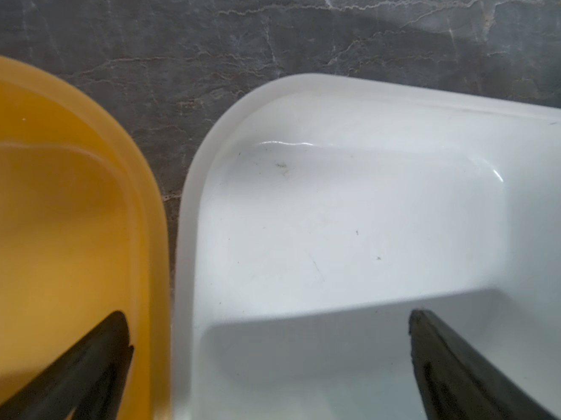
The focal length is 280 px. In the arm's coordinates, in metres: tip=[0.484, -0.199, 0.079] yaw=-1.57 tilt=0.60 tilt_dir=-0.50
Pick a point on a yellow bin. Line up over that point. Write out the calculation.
Yellow bin: at (12, 223)
Going straight down, the gripper lands at: (230, 276)
Error right in the picture ≈ -0.096 m
Error up in the picture ≈ 0.030 m
Picture right, in the arm's axes = (cos(yaw), sin(yaw)) = (cos(-1.57), sin(-1.57)) = (0.001, -1.000)
Picture up, in the arm's axes = (-sin(yaw), cos(yaw)) = (1.000, 0.001)
Move = error right × picture right + error up × picture up = -0.096 × (0.001, -1.000) + 0.030 × (1.000, 0.001) = (0.030, 0.096) m
New position = tip + move = (0.484, -0.199) + (0.030, 0.096) = (0.514, -0.103) m
Distance to move = √(0.030² + 0.096²) = 0.101 m
Lined up already (within 0.02 m)? 0.101 ≥ 0.02, so no
